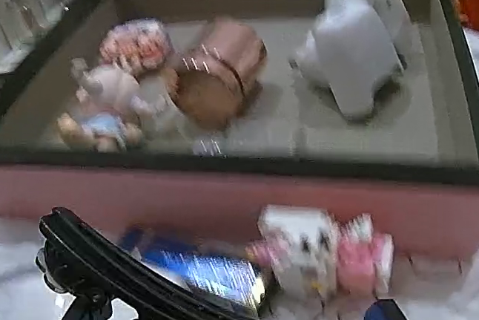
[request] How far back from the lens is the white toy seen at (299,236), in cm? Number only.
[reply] 17.0
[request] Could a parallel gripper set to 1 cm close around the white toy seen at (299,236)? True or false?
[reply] False.
